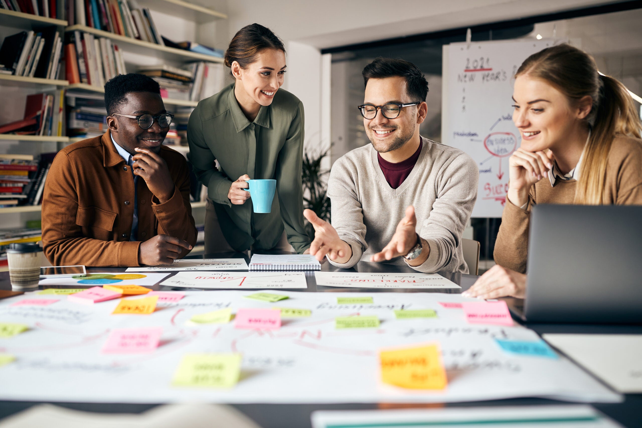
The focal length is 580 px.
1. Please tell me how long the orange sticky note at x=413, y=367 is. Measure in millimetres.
~75 millimetres.
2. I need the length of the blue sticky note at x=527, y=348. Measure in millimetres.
~81 millimetres.
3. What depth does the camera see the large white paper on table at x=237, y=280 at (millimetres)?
~1129 millimetres.
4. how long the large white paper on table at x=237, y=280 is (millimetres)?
~280 millimetres.
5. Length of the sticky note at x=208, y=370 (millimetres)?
~76 millimetres.
